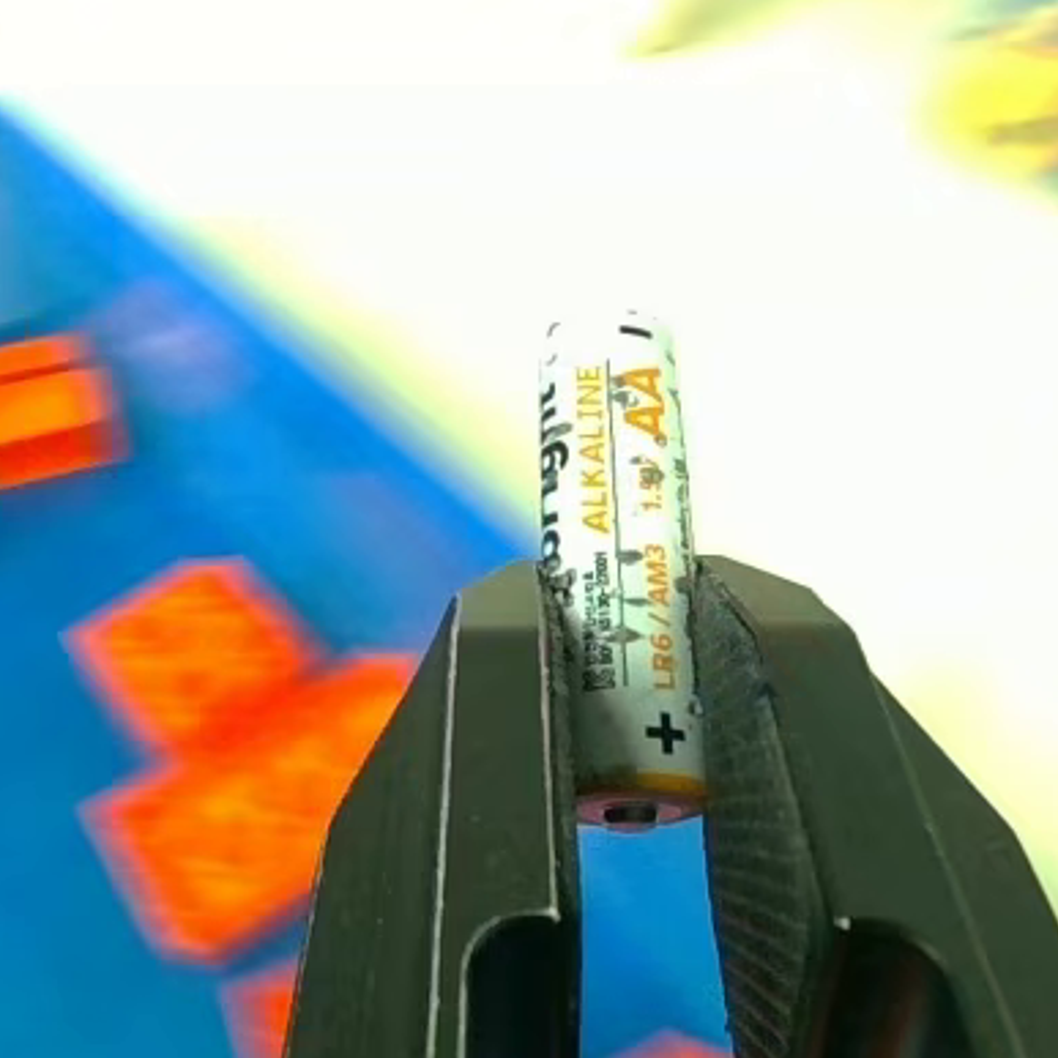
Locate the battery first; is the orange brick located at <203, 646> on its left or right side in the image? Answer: left
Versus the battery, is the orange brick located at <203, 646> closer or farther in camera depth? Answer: farther
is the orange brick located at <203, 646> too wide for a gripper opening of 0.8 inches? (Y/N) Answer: Y
